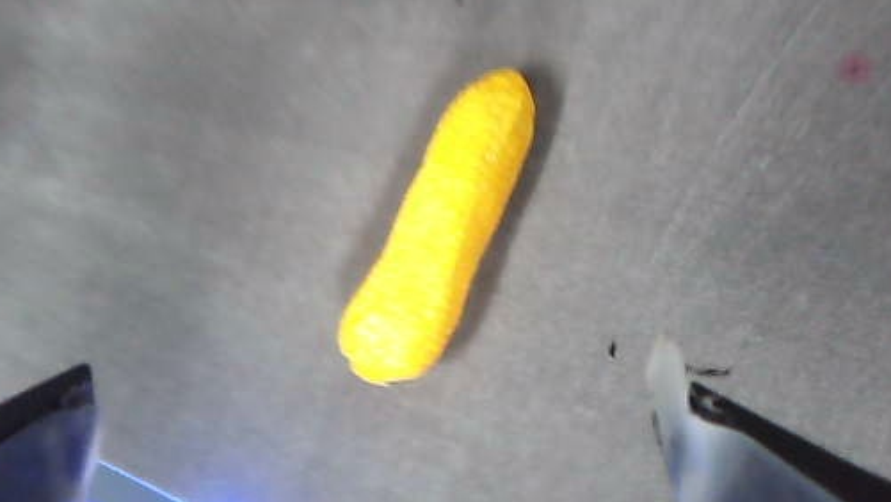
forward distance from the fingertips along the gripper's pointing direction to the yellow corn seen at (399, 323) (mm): 158
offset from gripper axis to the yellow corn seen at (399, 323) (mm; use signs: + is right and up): [6, -71]
